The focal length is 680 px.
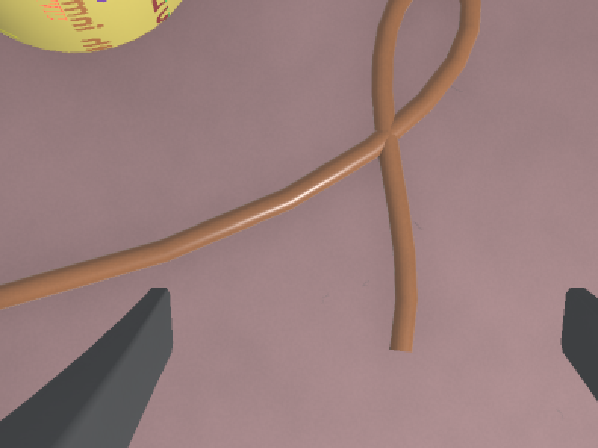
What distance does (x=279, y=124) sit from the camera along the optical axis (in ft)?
0.688

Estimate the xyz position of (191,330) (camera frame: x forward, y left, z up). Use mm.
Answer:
(198, 31, -31)

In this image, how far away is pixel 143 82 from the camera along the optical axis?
20.7 centimetres

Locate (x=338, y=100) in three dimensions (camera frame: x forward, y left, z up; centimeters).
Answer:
(21.3, -1.2, 3.9)

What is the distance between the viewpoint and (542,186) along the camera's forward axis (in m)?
0.215

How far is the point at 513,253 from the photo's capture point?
0.211 m

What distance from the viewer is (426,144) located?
213 mm

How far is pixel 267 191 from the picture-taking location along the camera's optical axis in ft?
0.677

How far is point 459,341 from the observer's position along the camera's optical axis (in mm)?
205

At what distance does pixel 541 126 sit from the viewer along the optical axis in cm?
21.8

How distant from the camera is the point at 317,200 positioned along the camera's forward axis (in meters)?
0.207

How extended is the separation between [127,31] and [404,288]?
0.109m

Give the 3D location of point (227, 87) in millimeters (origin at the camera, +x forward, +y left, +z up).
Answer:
(210, 22, 42)

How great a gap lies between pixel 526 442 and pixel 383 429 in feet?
0.144
